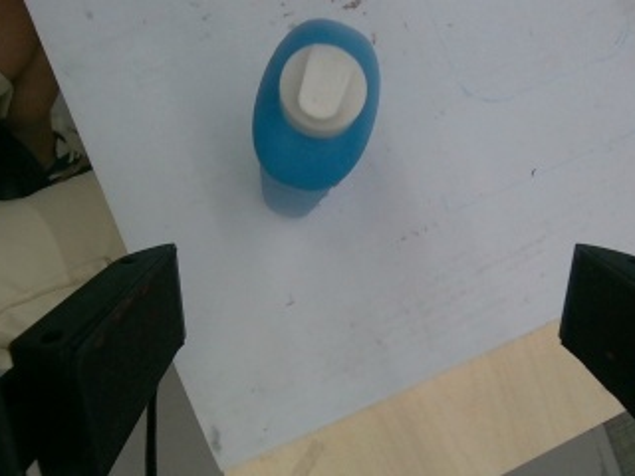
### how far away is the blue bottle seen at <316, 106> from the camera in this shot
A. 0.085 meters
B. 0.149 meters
B. 0.149 meters

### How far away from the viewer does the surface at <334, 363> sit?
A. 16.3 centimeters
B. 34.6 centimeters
B. 34.6 centimeters

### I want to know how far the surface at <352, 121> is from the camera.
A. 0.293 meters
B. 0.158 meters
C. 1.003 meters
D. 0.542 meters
B. 0.158 meters

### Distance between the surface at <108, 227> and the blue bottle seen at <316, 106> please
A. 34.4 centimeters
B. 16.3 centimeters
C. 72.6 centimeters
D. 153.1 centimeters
A. 34.4 centimeters

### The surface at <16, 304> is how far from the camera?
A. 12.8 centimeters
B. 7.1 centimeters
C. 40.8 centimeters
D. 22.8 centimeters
C. 40.8 centimeters

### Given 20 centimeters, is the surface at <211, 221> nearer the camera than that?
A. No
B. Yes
A. No

